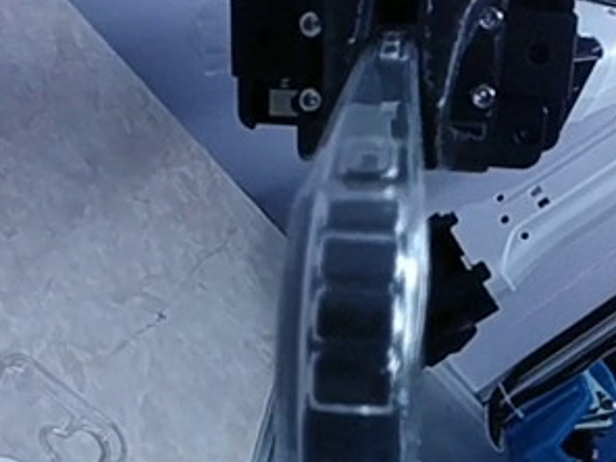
Find the distance between the surface at (5,7) and the camera.
Answer: About 0.528 m.
nearer the camera? the surface at (460,55) or the surface at (5,26)
Answer: The surface at (460,55).
How much is the distance from the surface at (5,26) to the surface at (50,435)?
Answer: About 0.330 m.
Which sits further from the lens, the surface at (383,232) or the surface at (50,435)?
Answer: The surface at (50,435).
Please tell me the depth of the surface at (227,161) as seen from the camera.
Answer: About 0.761 m.
